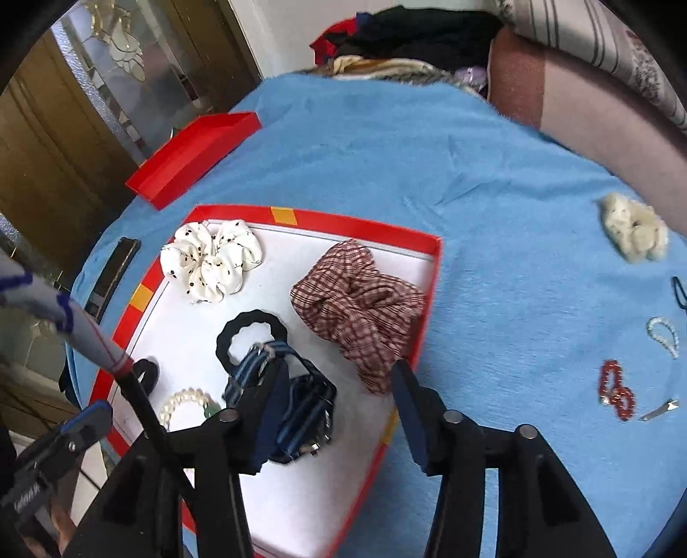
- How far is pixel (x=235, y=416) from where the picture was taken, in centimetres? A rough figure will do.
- 7 centimetres.
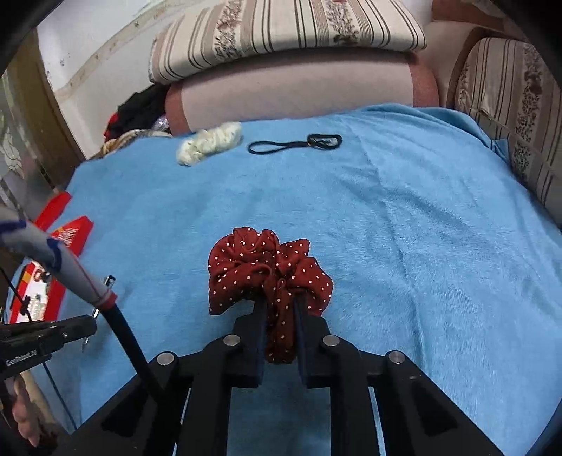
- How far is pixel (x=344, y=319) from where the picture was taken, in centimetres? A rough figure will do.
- 15 centimetres.
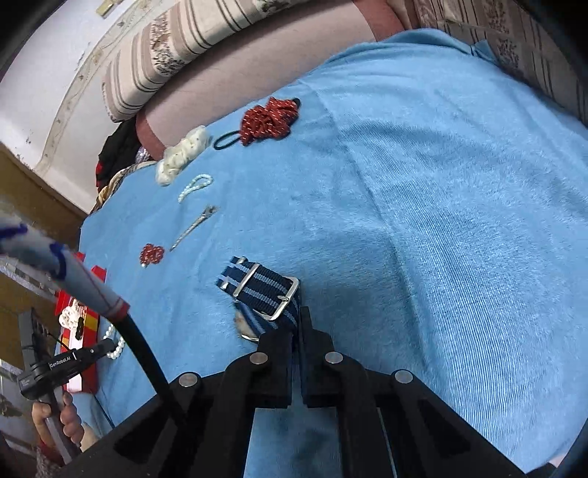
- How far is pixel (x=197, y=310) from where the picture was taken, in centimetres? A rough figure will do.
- 19 centimetres.
